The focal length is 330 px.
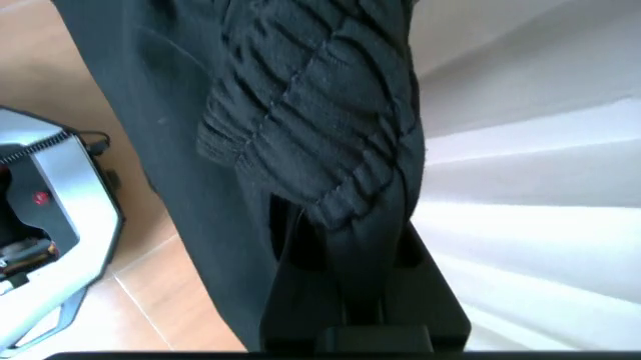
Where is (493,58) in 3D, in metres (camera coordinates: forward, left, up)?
(0.502, -0.275, 0.191)

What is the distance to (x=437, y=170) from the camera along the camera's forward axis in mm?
799

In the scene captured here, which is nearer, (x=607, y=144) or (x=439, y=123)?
(x=607, y=144)

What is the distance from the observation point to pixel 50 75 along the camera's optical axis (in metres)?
1.034

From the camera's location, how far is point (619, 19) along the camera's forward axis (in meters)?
0.342

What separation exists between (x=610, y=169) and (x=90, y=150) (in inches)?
41.95

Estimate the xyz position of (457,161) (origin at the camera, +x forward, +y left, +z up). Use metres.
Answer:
(0.731, -0.316, 0.042)

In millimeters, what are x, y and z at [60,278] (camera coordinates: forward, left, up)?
(757, 613, -235)

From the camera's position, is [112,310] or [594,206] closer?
[594,206]

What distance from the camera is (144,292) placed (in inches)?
42.23

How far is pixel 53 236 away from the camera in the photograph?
775 mm

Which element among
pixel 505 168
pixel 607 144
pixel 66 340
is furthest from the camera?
pixel 66 340

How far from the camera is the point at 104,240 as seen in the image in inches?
31.78

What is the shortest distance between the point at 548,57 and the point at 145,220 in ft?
3.748

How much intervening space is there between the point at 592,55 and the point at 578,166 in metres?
0.174

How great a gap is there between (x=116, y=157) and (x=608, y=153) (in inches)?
48.21

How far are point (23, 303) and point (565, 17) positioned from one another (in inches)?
44.52

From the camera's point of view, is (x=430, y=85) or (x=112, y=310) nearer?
(x=430, y=85)

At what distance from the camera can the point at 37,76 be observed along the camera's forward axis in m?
1.020

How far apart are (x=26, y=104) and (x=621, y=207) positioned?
58.78 inches

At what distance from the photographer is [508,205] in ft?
2.144

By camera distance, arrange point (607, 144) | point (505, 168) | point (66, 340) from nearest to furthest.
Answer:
1. point (607, 144)
2. point (505, 168)
3. point (66, 340)

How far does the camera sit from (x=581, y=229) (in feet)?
1.730
